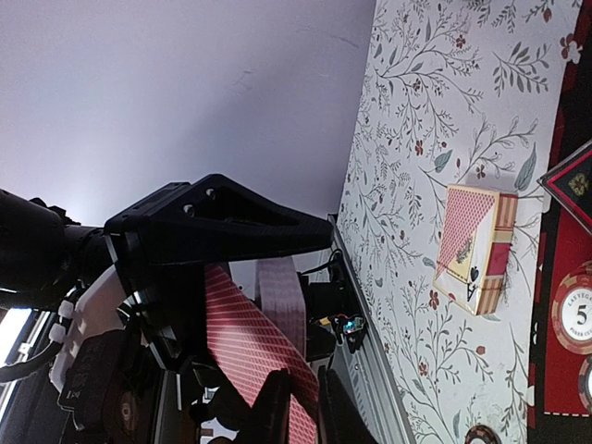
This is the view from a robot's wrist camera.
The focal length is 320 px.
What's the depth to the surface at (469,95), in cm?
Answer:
Around 23.4 centimetres.
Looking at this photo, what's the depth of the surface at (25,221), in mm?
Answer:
Roughly 128 millimetres.
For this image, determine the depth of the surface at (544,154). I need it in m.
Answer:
Somewhere near 0.158 metres.
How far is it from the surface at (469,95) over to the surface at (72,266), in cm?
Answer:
32.9 centimetres
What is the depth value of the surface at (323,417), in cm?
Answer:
About 6.7 centimetres.
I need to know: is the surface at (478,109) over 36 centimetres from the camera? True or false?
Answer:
False.
